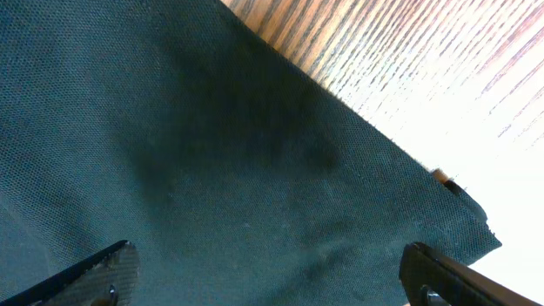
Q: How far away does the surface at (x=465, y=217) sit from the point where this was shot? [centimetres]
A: 14.3
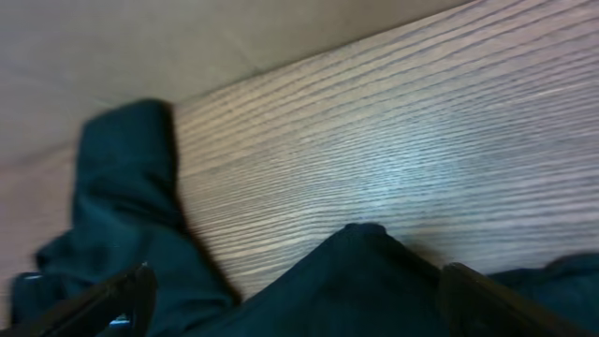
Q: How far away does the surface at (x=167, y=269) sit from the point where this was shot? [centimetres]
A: 24.8
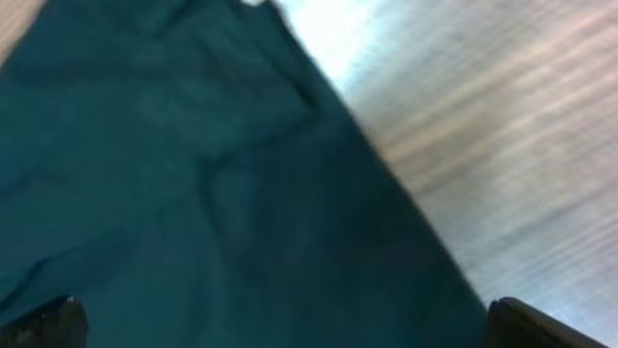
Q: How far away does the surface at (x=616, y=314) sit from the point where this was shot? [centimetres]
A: 21.1
